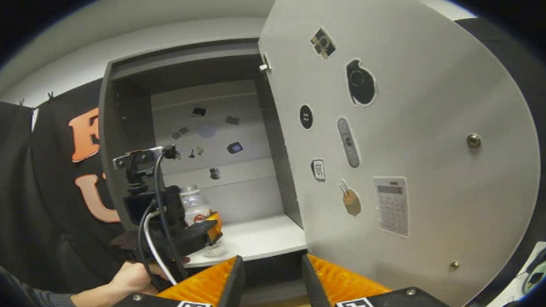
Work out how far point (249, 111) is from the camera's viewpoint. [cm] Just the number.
81.6
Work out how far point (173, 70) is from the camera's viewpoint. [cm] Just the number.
49.4
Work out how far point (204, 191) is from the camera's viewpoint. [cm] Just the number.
75.4
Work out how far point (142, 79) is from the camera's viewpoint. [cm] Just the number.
47.7
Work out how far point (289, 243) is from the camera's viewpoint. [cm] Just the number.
49.6
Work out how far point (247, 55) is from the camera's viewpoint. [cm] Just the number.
51.6
